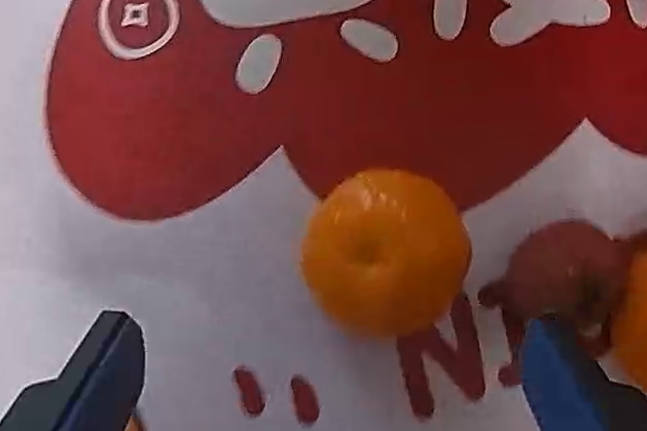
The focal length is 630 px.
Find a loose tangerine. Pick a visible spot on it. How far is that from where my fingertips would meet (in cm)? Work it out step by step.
Where the fingertips would meet: pixel (324, 325), depth ~ 13.1 cm
Loose tangerine: pixel (387, 250), depth ~ 14.0 cm
Ahead = object depth - fingertip depth = 14.0 - 13.1 = 0.9 cm
Right of the fingertips ~ 1.4 cm
Down from the fingertips ~ -1.5 cm
Straight-line distance = sqrt(ahead**2 + right**2 + down**2) = sqrt(0.9**2 + 1.4**2 + (-1.5)**2) = 2.2 cm
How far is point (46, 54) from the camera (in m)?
0.184
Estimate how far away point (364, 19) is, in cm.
19.4
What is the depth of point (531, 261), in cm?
15.3
